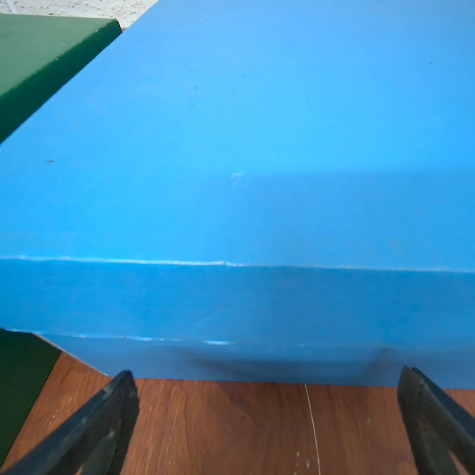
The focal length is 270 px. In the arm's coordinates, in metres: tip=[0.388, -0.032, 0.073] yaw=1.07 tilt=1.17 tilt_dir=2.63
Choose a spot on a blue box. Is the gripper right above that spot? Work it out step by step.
Blue box: pixel (315, 143)
Spot straight below the gripper: (269, 415)
Offset right in the image ≈ 0.012 m
Offset up in the image ≈ 0.051 m
Image right, in the arm's axes = (cos(yaw), sin(yaw)) = (cos(1.07), sin(1.07)) = (0.480, 0.877)
Image up, in the arm's axes = (-sin(yaw), cos(yaw)) = (-0.877, 0.480)
Move = offset right × image right + offset up × image up = 0.012 × (0.480, 0.877) + 0.051 × (-0.877, 0.480) = (-0.039, 0.035) m
New position = tip + move = (0.388, -0.032) + (-0.039, 0.035) = (0.349, 0.003) m
Distance to move = √((-0.039)² + 0.035²) = 0.052 m
Lined up (within 0.02 m)? 0.052 ≥ 0.02, so no
